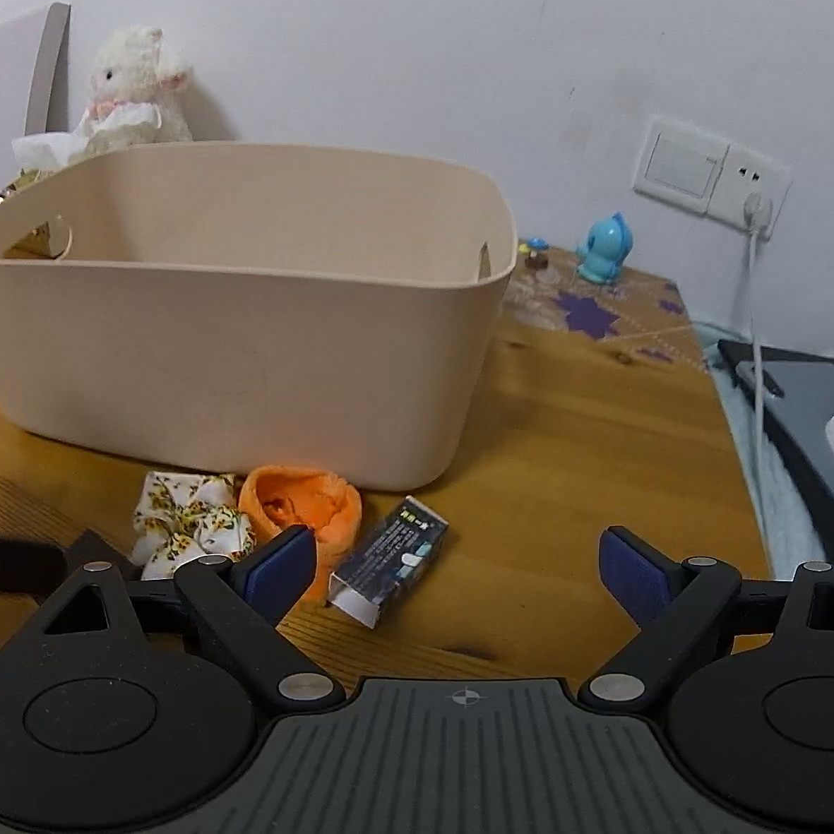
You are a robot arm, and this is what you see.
Verify: width of the small dark carton near (391, 558) > 50 mm?
[A] Yes
[B] No
B
